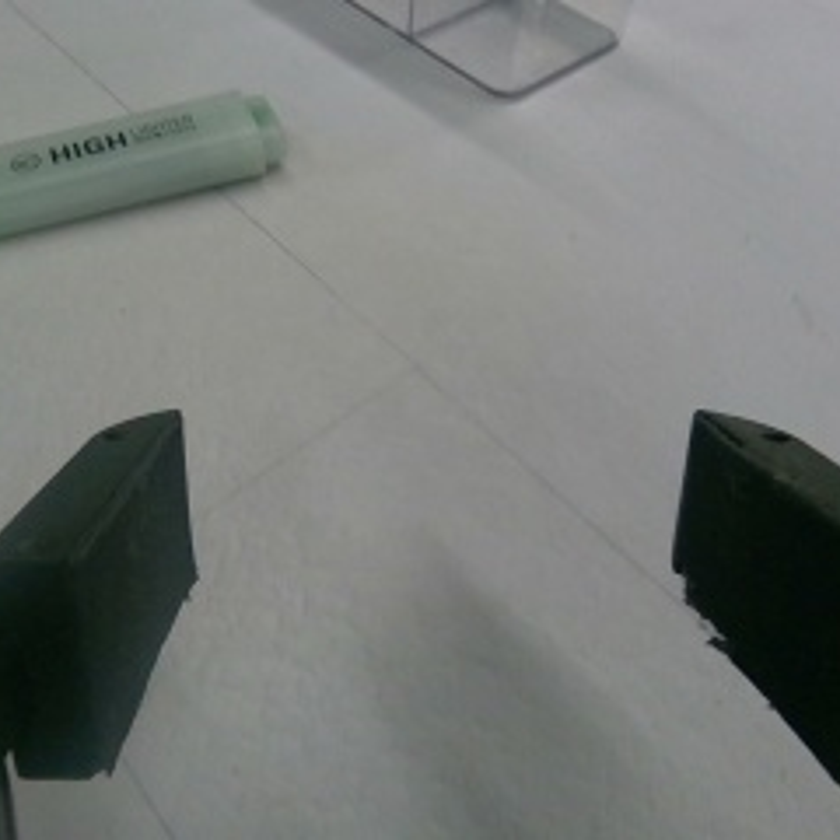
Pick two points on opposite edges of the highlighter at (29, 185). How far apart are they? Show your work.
Real size ≈ 2.2 cm
Edges: (19, 141), (39, 226)
Size in the image = √((39 - 19)² + (226 - 141)²) = 87 px
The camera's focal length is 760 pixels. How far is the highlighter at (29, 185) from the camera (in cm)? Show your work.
Depth = focal length × real size / size in the image = 760 × 2.2 / 87 = 19.2 cm
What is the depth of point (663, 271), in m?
0.193
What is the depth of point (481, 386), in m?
0.171
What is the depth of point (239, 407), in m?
0.165
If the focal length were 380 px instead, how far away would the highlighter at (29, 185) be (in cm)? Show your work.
Depth = focal length × real size / size in the image = 380 × 2.2 / 87 = 9.6 cm
